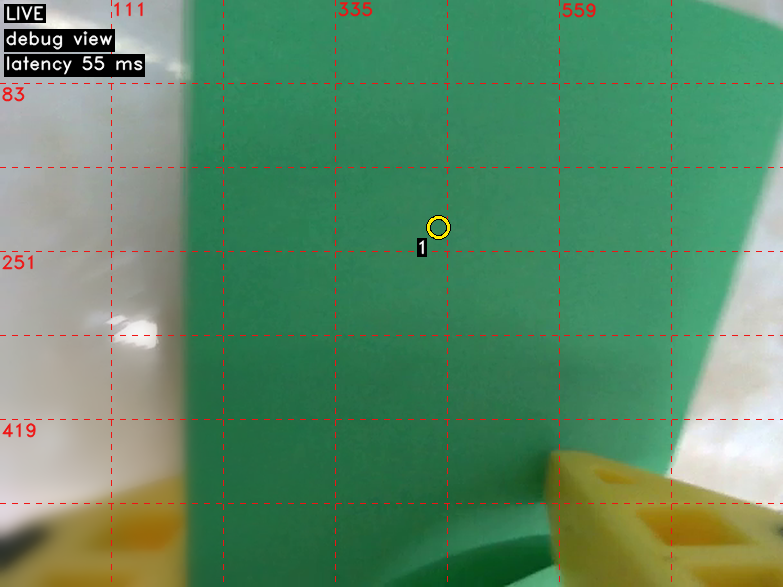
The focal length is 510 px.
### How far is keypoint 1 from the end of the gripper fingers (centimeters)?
4.7 cm in a straight line.

